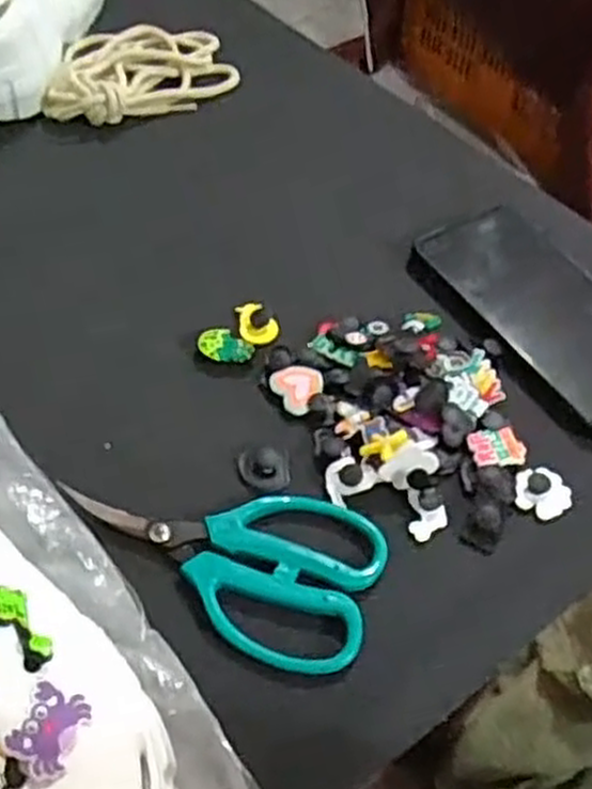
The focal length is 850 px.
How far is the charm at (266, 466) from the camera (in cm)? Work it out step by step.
Edge pixels: (236, 469), (290, 469)
Physical span ≈ 2.7 cm
Span in pixels = 290 - 236 = 54 px
Distance = focal length * physical span / span in pixels = 850 * 2.7 / 54 = 42.5 cm
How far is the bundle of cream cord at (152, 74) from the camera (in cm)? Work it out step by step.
Edge pixels: (41, 105), (238, 69)
Physical span ≈ 14.6 cm
Span in pixels = sqrt((238 - 41)^2 + (105 - 69)^2) = 200 px
Distance = focal length * physical span / span in pixels = 850 * 14.6 / 200 = 62.0 cm
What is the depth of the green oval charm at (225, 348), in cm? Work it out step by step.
Edge pixels: (196, 347), (253, 347)
Physical span ≈ 3.1 cm
Span in pixels = 253 - 196 = 57 px
Distance = focal length * physical span / span in pixels = 850 * 3.1 / 57 = 46.2 cm
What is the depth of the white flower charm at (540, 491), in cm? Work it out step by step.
Edge pixels: (513, 502), (573, 502)
Physical span ≈ 3.0 cm
Span in pixels = 573 - 513 = 60 px
Distance = focal length * physical span / span in pixels = 850 * 3.0 / 60 = 42.5 cm
